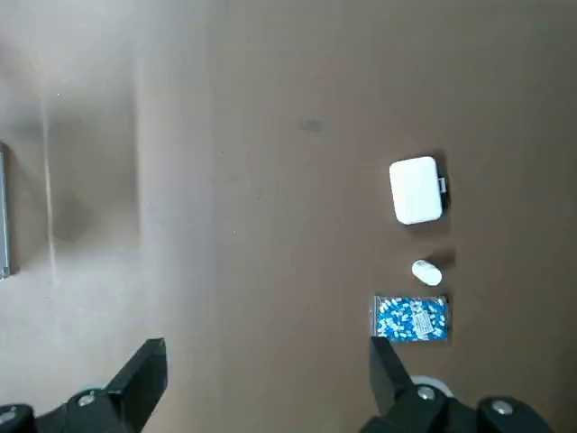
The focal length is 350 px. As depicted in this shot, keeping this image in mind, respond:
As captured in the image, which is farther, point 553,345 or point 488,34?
point 553,345

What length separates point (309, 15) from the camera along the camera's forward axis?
0.587 meters

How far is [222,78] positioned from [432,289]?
52.8 centimetres

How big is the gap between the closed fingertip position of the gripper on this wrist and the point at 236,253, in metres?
0.480

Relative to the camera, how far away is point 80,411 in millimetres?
91

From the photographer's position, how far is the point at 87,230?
24.54 inches

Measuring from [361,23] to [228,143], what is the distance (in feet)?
1.000

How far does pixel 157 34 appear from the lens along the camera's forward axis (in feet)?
1.933

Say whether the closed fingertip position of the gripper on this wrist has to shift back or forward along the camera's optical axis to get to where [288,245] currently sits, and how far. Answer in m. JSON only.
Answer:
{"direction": "forward", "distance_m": 0.471}

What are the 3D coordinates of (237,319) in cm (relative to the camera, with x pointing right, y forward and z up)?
(-9.6, 64.1, -18.7)

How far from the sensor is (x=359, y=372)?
652 millimetres

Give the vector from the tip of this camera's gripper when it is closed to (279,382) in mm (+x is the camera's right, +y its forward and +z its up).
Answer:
(-10, 498, -254)

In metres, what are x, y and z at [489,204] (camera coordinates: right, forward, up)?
(0.356, 0.620, 0.025)

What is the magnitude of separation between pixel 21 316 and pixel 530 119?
98.4 centimetres

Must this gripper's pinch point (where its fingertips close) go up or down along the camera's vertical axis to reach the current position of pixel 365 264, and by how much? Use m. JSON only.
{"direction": "down", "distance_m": 0.030}

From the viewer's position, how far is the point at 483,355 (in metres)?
0.650

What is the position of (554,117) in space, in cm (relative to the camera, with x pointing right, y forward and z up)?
(46.3, 60.5, 17.5)

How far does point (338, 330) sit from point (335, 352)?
0.139 feet

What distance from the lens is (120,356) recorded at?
648 millimetres

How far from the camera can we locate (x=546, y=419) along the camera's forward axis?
0.663 meters

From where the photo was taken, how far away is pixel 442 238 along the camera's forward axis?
2.055 feet

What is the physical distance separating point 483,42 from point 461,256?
1.222 ft

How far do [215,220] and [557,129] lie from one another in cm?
62.2

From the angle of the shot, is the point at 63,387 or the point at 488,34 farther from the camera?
the point at 63,387
